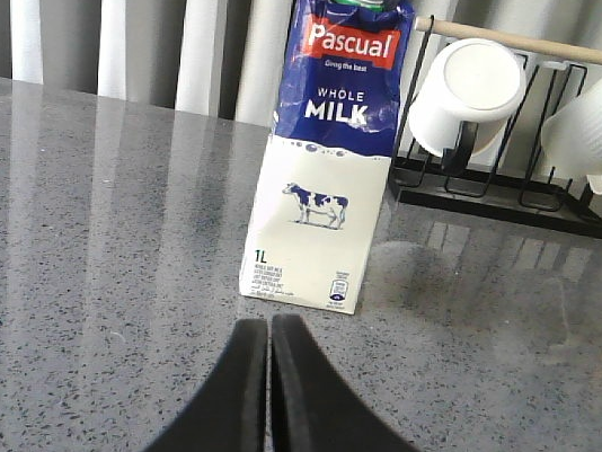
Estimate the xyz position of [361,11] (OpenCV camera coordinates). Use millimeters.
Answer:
(31, -111, 286)

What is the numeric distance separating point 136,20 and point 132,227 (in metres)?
0.413

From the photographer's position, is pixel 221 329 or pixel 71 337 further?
pixel 221 329

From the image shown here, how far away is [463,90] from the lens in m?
0.506

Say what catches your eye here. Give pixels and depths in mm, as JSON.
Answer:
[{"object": "grey table", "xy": [69, 250], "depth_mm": 365}, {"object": "milk", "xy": [329, 136], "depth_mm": 304}]

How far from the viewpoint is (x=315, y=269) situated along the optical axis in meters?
0.340

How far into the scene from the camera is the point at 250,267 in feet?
1.125

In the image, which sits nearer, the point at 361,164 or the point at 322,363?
the point at 322,363

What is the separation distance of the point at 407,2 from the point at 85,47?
60.0 cm

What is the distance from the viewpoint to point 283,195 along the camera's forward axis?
320 millimetres

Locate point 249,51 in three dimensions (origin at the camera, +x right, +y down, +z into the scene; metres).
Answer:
(-0.069, -0.236, 0.742)

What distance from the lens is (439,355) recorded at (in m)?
0.339

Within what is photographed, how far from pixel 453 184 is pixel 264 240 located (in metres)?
0.379

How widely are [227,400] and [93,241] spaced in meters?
0.330

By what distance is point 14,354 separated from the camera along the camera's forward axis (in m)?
0.269

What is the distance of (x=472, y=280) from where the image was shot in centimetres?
44.4

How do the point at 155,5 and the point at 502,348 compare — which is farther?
the point at 155,5

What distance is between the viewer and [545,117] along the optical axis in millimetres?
636
